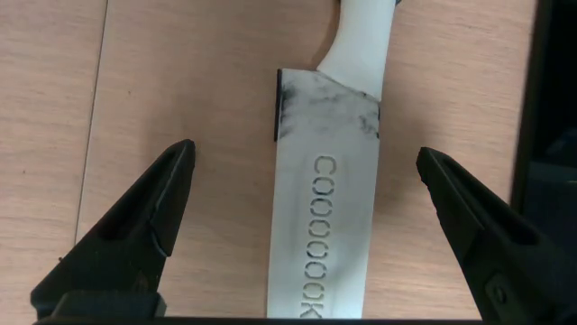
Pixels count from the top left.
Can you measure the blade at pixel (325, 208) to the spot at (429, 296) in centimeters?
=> 8.3 cm.
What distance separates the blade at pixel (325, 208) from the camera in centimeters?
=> 14.5 cm.
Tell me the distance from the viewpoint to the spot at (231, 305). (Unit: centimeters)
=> 15.4 cm.
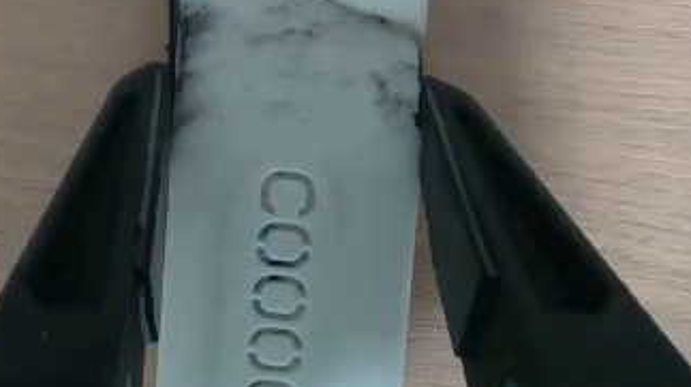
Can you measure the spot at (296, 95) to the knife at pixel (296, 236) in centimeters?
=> 2.5 cm.
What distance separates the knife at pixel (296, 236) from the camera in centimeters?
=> 12.4 cm.
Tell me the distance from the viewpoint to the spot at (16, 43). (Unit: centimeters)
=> 14.2 cm.
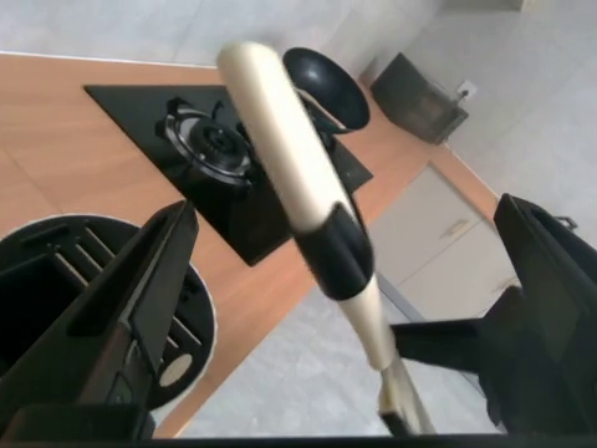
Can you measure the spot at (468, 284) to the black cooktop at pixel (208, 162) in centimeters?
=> 149.4 cm.
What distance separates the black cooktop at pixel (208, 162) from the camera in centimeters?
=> 68.7 cm.
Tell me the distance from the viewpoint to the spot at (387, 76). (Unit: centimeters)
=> 156.2 cm.
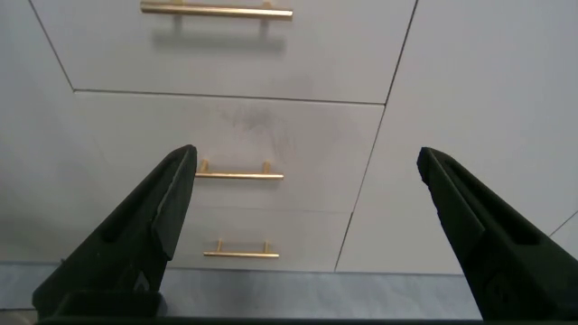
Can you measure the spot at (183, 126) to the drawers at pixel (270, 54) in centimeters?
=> 16.4 cm.
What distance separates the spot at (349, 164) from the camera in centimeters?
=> 49.0 cm.
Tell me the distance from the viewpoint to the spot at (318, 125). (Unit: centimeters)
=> 43.0 cm.
